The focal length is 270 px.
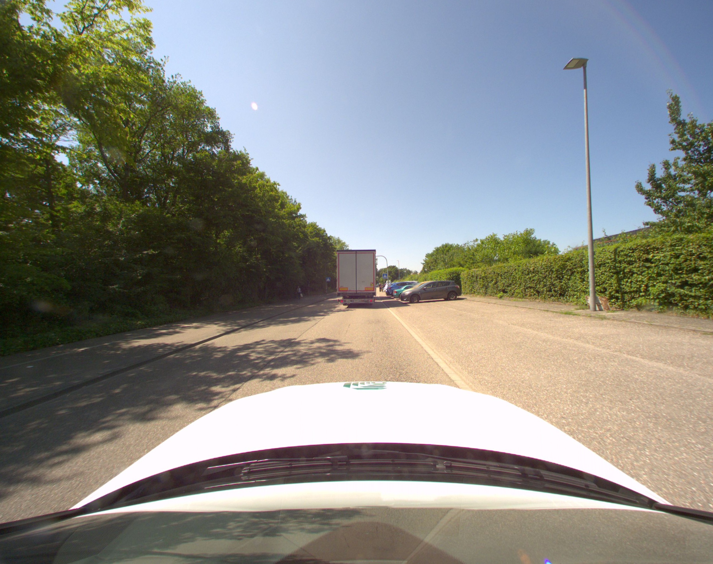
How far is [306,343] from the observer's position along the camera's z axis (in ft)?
23.9

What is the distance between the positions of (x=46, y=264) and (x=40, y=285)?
2.58ft

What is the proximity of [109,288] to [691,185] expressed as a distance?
21651mm

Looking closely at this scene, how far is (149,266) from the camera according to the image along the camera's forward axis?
13.6 m

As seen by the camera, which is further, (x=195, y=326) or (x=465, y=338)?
(x=195, y=326)

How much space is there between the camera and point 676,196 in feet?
30.1

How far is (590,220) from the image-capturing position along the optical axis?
8.96 m

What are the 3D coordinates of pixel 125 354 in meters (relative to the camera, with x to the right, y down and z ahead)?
(-6.13, 1.90, 6.93)

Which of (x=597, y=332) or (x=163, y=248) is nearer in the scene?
(x=597, y=332)

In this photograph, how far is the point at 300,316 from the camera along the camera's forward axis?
15.1m

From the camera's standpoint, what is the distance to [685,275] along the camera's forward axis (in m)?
7.08

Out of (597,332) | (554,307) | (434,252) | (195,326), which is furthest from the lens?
(434,252)

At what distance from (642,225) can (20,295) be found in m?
17.8

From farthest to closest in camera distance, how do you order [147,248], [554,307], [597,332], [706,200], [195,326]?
[147,248]
[195,326]
[554,307]
[706,200]
[597,332]

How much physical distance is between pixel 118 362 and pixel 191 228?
424 inches

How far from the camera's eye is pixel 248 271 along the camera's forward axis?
942 inches

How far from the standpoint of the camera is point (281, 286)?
33587mm

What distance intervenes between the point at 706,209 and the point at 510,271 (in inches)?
311

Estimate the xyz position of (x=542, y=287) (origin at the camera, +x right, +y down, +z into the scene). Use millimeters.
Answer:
(8732, 351, 12862)

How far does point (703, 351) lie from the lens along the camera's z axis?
14.6 ft

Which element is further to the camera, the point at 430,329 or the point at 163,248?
the point at 163,248

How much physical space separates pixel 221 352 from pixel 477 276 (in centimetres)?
1851

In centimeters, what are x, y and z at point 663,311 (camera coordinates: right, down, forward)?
(868, 88, 767)
